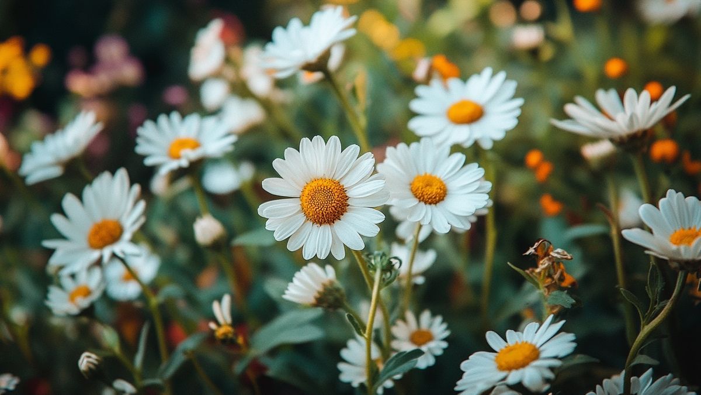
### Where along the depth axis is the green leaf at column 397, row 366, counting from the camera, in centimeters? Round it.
Approximately 25 cm.

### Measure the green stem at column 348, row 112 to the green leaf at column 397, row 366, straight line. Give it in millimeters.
Approximately 98 mm.

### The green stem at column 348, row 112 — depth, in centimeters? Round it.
Approximately 29 cm.

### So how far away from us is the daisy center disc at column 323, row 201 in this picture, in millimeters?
Approximately 237 mm.

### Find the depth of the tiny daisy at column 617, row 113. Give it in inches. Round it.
Approximately 11 in.

